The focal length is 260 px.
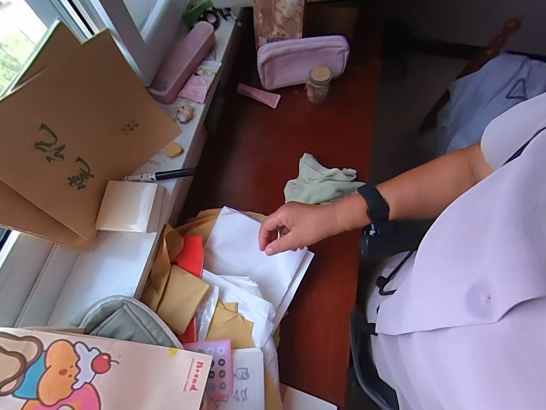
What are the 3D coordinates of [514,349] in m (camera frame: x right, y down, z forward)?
(0.146, 0.088, 0.160)

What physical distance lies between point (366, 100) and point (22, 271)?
1.37 m

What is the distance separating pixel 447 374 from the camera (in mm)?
203

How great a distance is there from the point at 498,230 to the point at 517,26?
1260 mm

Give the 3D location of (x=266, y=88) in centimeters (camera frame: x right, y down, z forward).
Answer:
(-1.6, -29.2, 66.7)

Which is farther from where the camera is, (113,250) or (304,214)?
(113,250)

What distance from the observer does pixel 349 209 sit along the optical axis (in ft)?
1.22

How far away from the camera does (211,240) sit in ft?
1.66

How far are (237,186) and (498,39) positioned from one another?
1225mm

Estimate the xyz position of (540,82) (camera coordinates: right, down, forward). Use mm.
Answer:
(1062, -487, 1048)

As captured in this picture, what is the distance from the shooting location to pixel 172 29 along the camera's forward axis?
0.53m

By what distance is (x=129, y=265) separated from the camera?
0.41m

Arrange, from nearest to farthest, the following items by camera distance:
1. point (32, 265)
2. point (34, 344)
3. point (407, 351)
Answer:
point (407, 351)
point (34, 344)
point (32, 265)

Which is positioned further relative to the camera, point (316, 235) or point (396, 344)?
point (316, 235)

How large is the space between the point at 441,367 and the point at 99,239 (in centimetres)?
47.7

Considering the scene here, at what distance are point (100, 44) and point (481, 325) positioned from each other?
554 mm

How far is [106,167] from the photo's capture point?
42.2 cm

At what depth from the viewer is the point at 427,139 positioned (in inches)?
63.76

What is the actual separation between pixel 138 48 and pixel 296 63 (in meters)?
0.36

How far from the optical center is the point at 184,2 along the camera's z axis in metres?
0.56

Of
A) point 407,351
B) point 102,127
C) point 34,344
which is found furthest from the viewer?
point 102,127

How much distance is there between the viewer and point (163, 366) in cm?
34.6

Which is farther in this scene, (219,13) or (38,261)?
(219,13)
